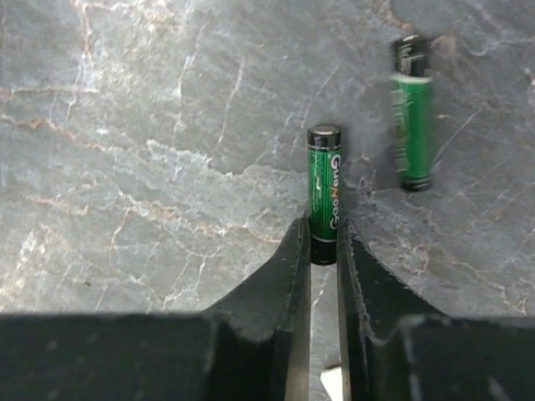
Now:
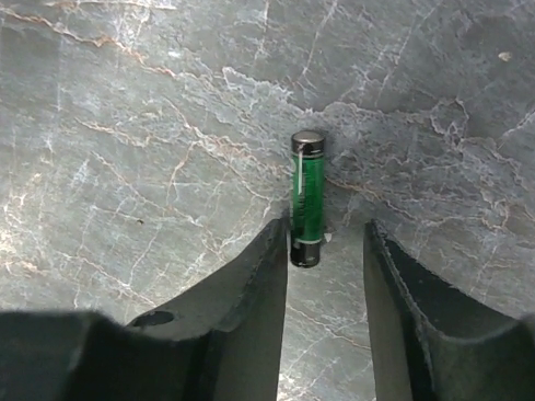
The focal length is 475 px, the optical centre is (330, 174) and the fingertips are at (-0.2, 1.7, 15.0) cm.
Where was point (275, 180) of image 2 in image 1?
[206, 238]
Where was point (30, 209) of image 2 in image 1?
out of view
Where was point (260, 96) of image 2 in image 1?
[184, 164]
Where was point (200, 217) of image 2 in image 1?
[142, 276]
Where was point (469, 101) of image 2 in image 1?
[374, 157]
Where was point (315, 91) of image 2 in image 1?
[232, 156]
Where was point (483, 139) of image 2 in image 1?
[392, 191]
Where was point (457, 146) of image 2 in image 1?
[370, 198]
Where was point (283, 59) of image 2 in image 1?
[200, 130]
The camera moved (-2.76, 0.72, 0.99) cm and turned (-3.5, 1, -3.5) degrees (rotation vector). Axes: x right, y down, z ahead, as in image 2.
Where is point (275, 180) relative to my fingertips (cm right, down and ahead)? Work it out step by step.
In image 1: (206, 238)
Lens distortion: small
Without the rotation = (206, 238) rotated by (3.5, -1, 3.5) degrees = (195, 201)
Shift in x = 195 − 275 = -80 px
Pixels from centre = 195 − 330 = -135 px
Depth = (focal length × move right − pixels from centre × move ahead) / shift = (475 × (-2.76) − (-135) × 0.99) / (-80) = (-1311 − (-133.65)) / (-80) = -1177.35 / (-80) = 14.7 cm
Right of the camera = (x − centre x) × depth / focal length = (275 − 330) × 14.7 / 475 = -1.7 cm
Down from the camera = (y − centre y) × depth / focal length = (180 − 174) × 14.7 / 475 = 0.2 cm
From the fingertips = (right, down, depth) − fingertips = (-1.7, 0.2, 14.7) − (-0.2, 1.7, 15.0) = (-1.5, -1.5, -0.3) cm
Is that point where the fingertips would close? maybe
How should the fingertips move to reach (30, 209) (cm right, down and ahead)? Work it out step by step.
In image 1: out of view, so can't triangulate
Estimated depth ≈ 15.8 cm
Right of the camera = (x − centre x) × depth / focal length = (30 − 330) × 15.8 / 475 = -10.0 cm
Down from the camera = (y − centre y) × depth / focal length = (209 − 174) × 15.8 / 475 = 1.2 cm
From the fingertips = (right, down, depth) − fingertips = (-10.0, 1.2, 15.8) − (-0.2, 1.7, 15.0) = (-9.8, -0.5, 0.8) cm
Is that point where the fingertips would close? no
